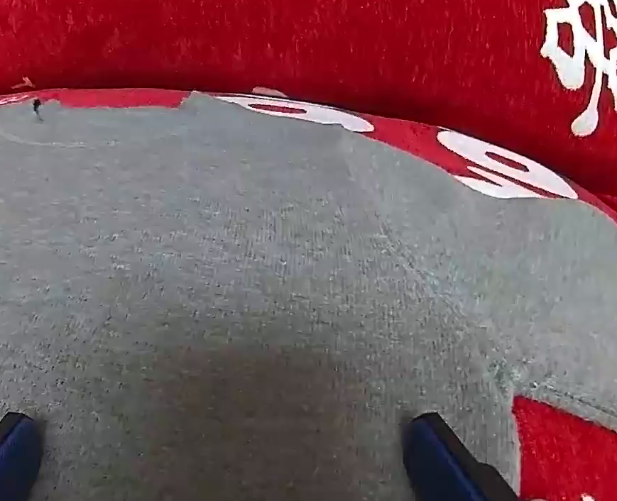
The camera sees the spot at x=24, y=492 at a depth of 0.076 meters.
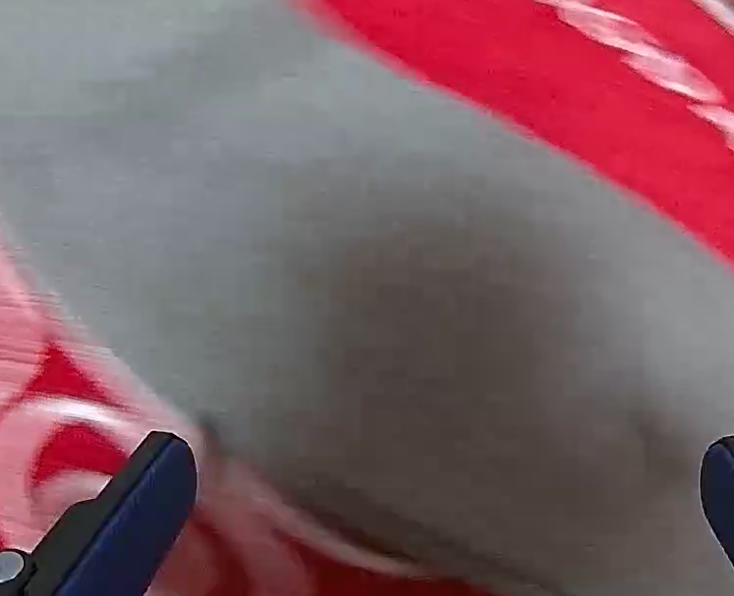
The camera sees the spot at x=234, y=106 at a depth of 0.173 meters.
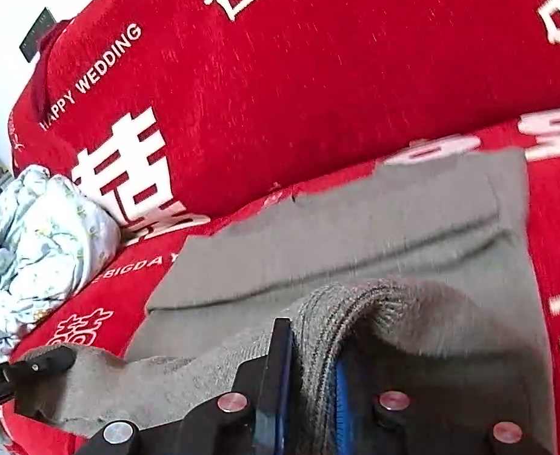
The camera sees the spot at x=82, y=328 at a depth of 0.552 meters.
